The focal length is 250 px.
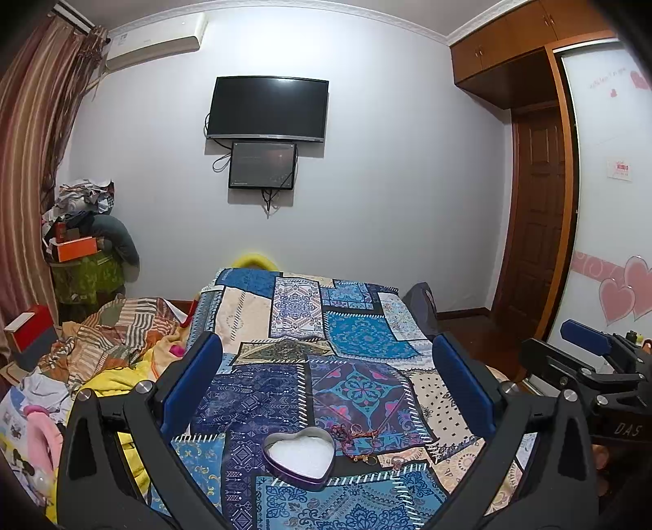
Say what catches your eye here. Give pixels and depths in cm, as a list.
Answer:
- patchwork bedspread (351, 338): 73.5 cm
- TV (267, 108): 127.7 cm
- wardrobe door (538, 228): 145.6 cm
- purple heart-shaped tin (300, 455): 25.6 cm

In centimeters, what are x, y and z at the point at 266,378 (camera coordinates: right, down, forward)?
(-11.1, 21.2, 41.5)

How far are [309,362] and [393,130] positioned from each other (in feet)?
5.250

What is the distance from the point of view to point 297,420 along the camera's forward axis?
1.128ft

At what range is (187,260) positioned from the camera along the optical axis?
1487 millimetres

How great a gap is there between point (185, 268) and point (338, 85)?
1.598m

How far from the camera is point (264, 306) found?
794mm

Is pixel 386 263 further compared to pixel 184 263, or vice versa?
pixel 386 263

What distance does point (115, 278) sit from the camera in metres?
1.228

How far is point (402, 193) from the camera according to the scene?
5.392ft

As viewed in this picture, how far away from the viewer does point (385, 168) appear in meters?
1.577

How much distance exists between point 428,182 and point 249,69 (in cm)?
149.5

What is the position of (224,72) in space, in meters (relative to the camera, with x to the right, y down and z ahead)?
(-0.685, -1.270, 1.205)

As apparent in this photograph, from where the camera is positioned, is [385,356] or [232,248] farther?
[232,248]

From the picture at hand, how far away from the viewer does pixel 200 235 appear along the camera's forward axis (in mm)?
1467

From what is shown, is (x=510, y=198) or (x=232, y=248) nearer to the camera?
(x=232, y=248)

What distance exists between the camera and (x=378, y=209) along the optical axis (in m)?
1.642

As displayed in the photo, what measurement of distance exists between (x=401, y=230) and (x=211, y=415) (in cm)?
163.4
